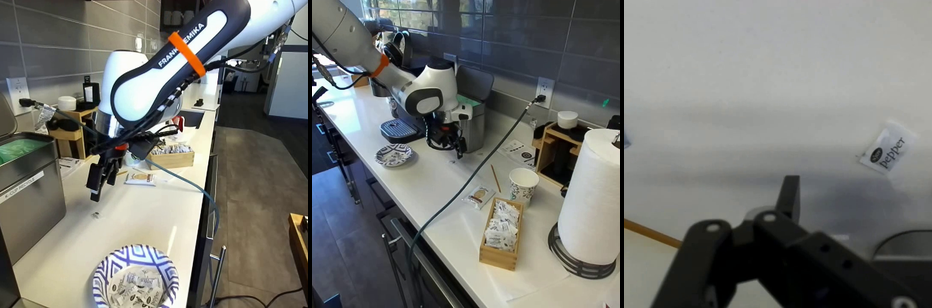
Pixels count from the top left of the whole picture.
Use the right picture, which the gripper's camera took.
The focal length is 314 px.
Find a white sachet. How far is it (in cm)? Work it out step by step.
Pixel: (890, 148)
Edge pixels: (873, 169), (904, 126)
Apparent size = √((904 − 873)² + (169 − 126)²) = 53 px
Physical size ≈ 3.9 cm
Distance = focal length × physical size / apparent size = 314 × 3.9 / 53 = 23.1 cm
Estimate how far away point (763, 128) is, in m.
0.208
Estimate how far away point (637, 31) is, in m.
0.171
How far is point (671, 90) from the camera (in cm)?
18.9
